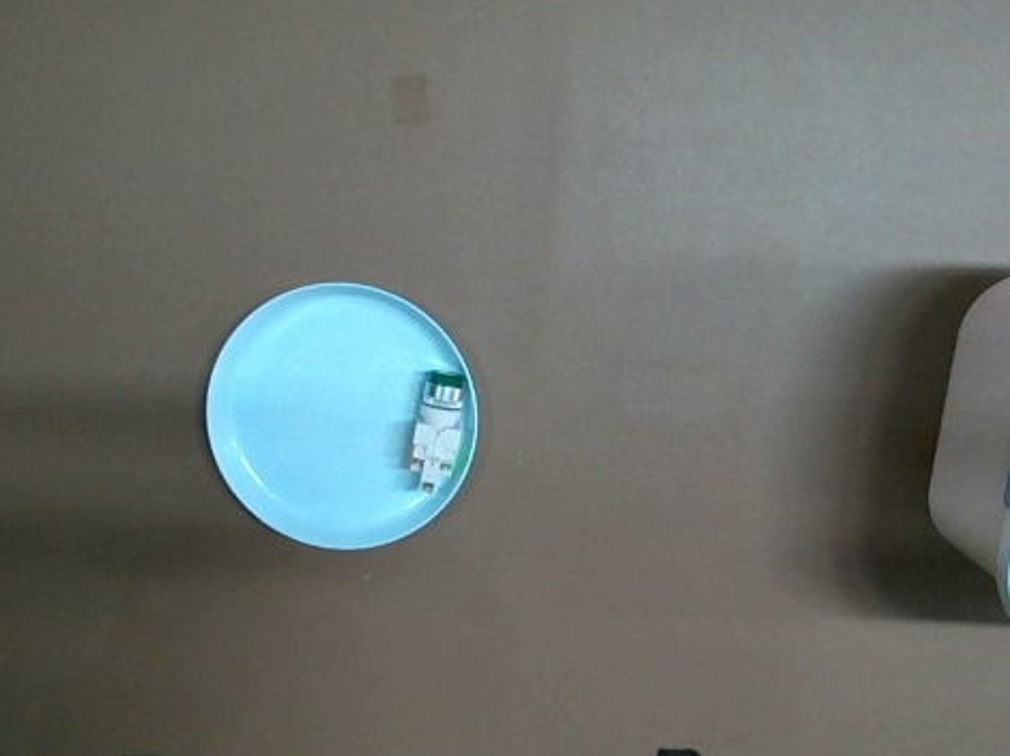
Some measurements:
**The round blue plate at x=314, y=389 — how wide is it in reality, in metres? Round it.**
0.19

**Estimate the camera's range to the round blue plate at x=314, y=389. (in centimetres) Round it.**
58

